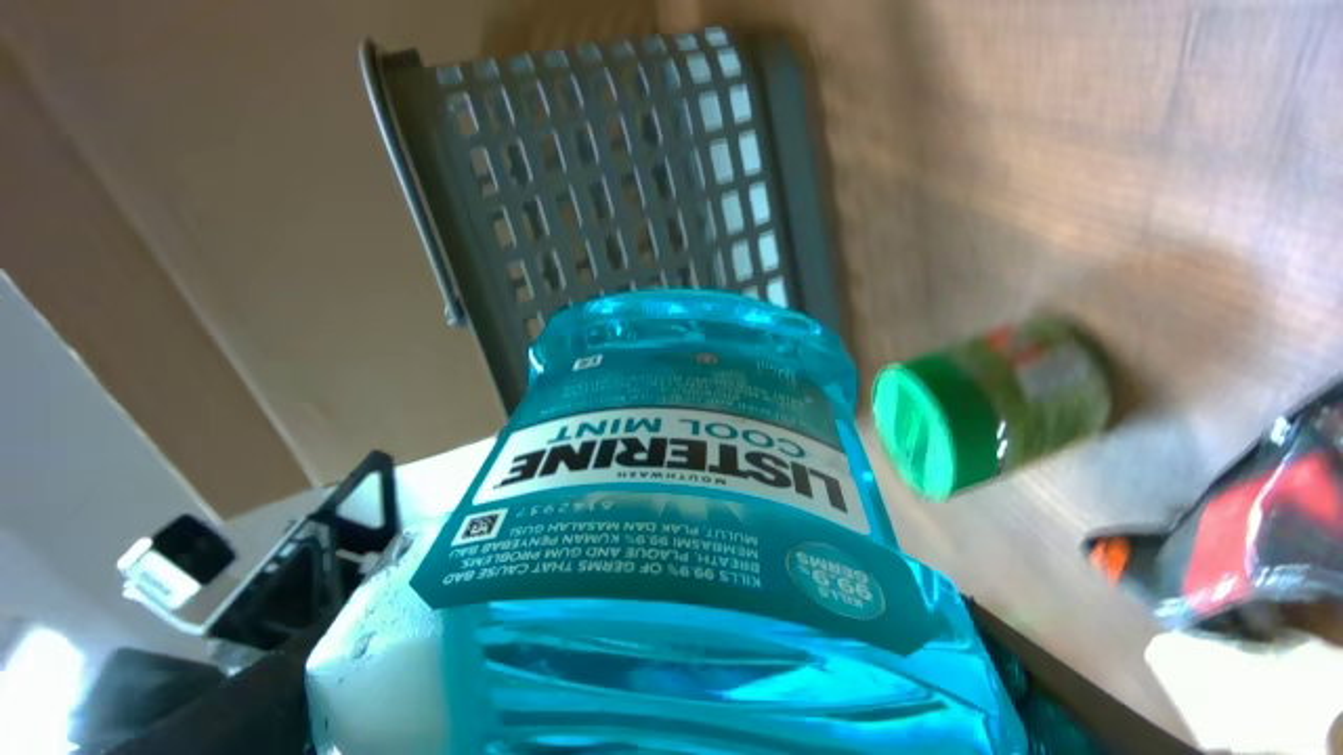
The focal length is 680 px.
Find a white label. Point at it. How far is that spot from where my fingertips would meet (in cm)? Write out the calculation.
Where the fingertips would meet: at (663, 625), depth ≈ 9.5 cm
White label: at (632, 447), depth ≈ 8.5 cm
Ahead = object depth - fingertip depth = 8.5 - 9.5 = -1.0 cm
Right of the fingertips ≈ -0.4 cm
Down from the fingertips ≈ -2.6 cm
Total distance = √(ahead² + right² + down²) = √((-1.0)² + (-0.4)² + (-2.6)²) = 2.8 cm
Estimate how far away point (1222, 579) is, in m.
0.237
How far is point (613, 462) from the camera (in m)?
0.082
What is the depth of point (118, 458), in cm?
91.7
